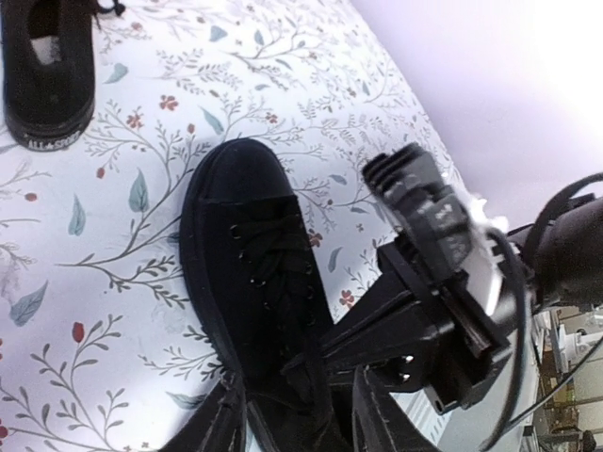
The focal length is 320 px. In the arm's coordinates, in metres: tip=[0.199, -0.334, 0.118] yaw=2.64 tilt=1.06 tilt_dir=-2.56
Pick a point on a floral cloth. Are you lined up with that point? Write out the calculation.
Floral cloth: pixel (109, 362)
Going straight down, the gripper lands at: (180, 367)
Error right in the image ≈ -0.045 m
Error up in the image ≈ -0.002 m
Image right, in the arm's axes = (cos(yaw), sin(yaw)) = (cos(2.64), sin(2.64)) = (-0.877, 0.481)
Image up, in the arm's axes = (-sin(yaw), cos(yaw)) = (-0.481, -0.877)
Move = error right × image right + error up × image up = -0.045 × (-0.877, 0.481) + (-0.002) × (-0.481, -0.877) = (0.040, -0.020) m
New position = tip + move = (0.199, -0.334) + (0.040, -0.020) = (0.239, -0.354) m
Length of the move = √(0.040² + (-0.020)²) = 0.045 m
Lined up (within 0.02 m)? 0.045 ≥ 0.02, so no
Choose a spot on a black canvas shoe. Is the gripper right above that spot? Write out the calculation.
Black canvas shoe: pixel (49, 98)
Going straight down, the gripper lands at: (180, 367)
Error right in the image ≈ -0.113 m
Error up in the image ≈ 0.115 m
Image right, in the arm's axes = (cos(yaw), sin(yaw)) = (cos(2.64), sin(2.64)) = (-0.877, 0.481)
Image up, in the arm's axes = (-sin(yaw), cos(yaw)) = (-0.481, -0.877)
Move = error right × image right + error up × image up = -0.113 × (-0.877, 0.481) + 0.115 × (-0.481, -0.877) = (0.044, -0.155) m
New position = tip + move = (0.199, -0.334) + (0.044, -0.155) = (0.243, -0.489) m
Length of the move = √(0.044² + (-0.155)²) = 0.161 m
Lined up (within 0.02 m)? 0.161 ≥ 0.02, so no
